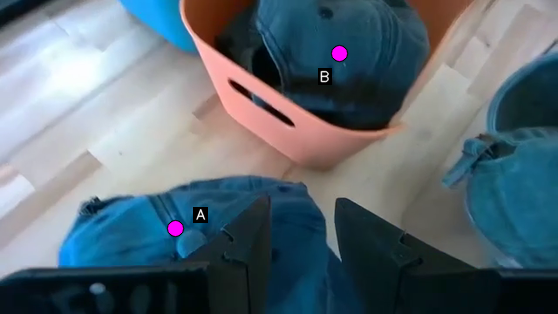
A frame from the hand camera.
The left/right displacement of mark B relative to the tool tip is 27 millimetres to the right.
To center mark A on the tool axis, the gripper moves 77 millimetres to the left and 44 millimetres down.
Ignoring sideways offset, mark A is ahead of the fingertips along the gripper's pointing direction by 54 millimetres.
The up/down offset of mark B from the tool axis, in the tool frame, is 58 millimetres up.
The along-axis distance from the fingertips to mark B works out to 97 millimetres.
